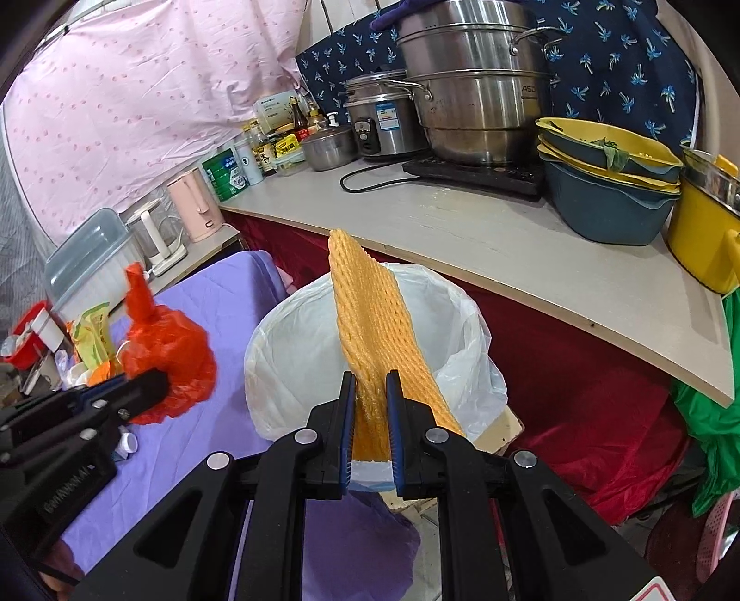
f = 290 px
Question: Locate the open white-lined bin with one point.
Answer: (295, 350)

